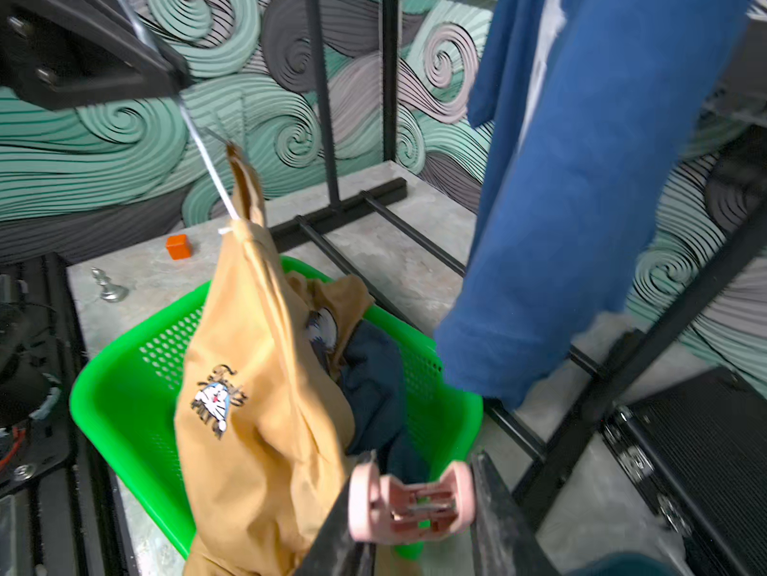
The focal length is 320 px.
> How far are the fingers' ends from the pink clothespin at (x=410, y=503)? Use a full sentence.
The separation between the fingertips and the pink clothespin at (x=410, y=503) measures 1.5 cm.
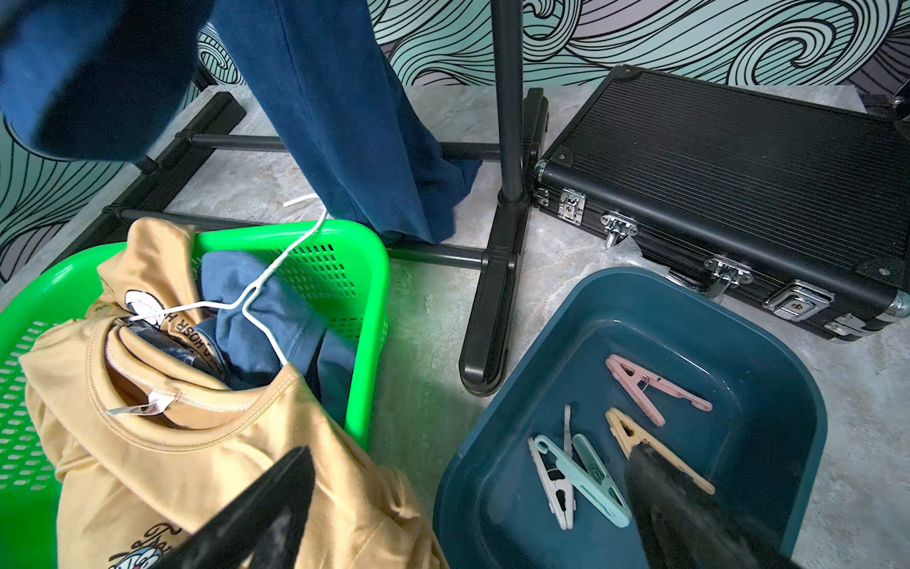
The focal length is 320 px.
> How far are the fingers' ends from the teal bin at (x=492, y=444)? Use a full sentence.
The separation between the fingertips and the teal bin at (x=492, y=444) measures 16.8 cm.
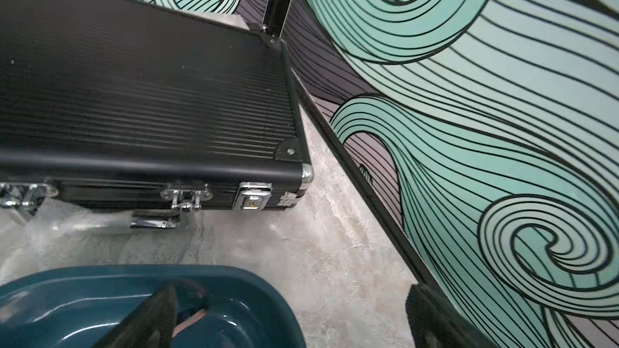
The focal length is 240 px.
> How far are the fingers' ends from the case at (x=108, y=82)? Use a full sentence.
The separation between the fingertips and the case at (x=108, y=82) measures 20.4 cm.
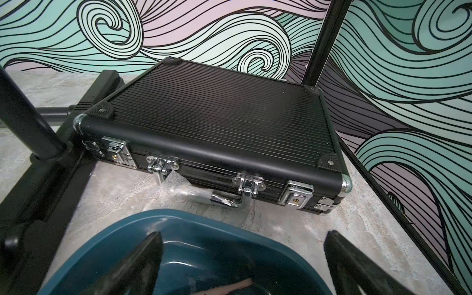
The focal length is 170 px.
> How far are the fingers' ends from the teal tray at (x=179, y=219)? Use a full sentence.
The separation between the fingertips and the teal tray at (x=179, y=219) measures 5.6 cm.
